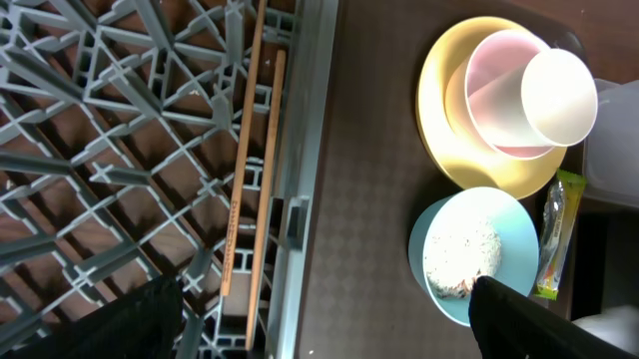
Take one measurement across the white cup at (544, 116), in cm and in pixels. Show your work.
Physical span ≈ 6.8 cm
Edge pixels: (516, 70), (561, 145)
Span in the image = √((561 - 516)² + (145 - 70)²) = 87 px
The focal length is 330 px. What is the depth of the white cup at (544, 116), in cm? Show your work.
Distance = focal length × physical span / span in the image = 330 × 6.8 / 87 = 25.8 cm
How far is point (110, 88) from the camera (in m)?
0.24
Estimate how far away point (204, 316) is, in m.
0.25
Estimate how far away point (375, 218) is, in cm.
30.0
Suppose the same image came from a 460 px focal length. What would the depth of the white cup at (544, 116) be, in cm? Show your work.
Distance = focal length × physical span / span in the image = 460 × 6.8 / 87 = 36.0 cm
